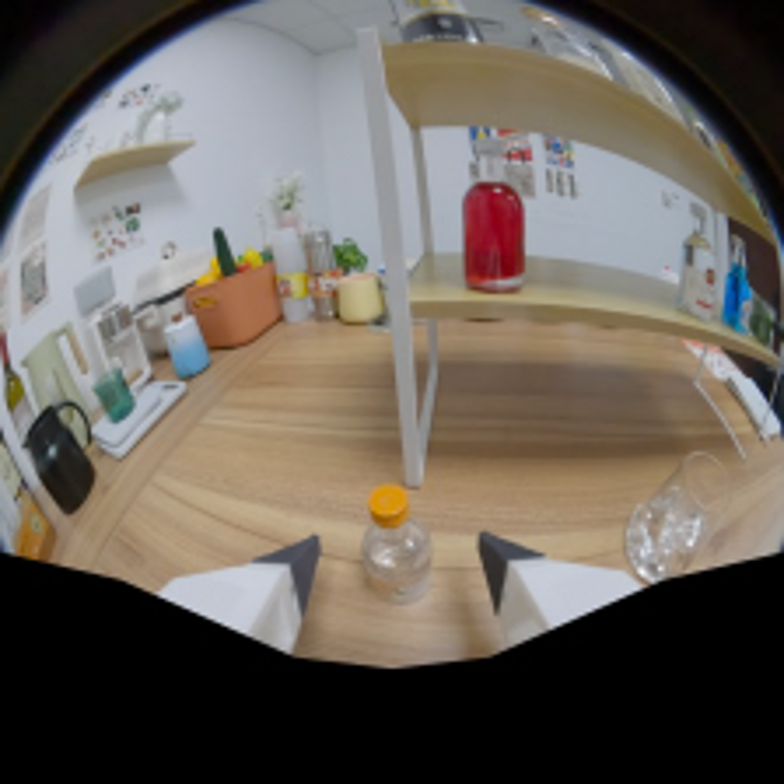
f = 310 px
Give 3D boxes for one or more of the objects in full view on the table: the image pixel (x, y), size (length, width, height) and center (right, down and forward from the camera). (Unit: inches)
1. clear bottle with orange cap: [397, 547], [1.3, 1.1, 3.9], [0.2, 3.7, 5.8] in

